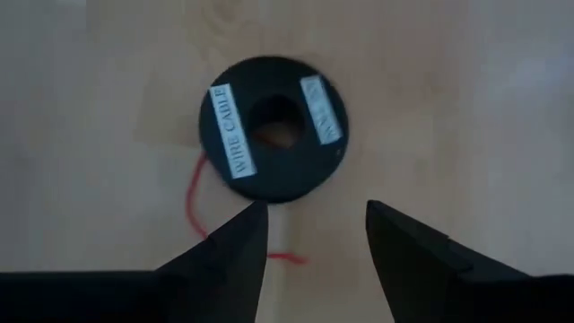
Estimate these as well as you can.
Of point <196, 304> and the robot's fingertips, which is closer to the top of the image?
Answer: The robot's fingertips
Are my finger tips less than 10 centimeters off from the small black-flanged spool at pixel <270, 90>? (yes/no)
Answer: Yes
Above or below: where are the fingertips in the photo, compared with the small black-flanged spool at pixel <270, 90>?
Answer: Below
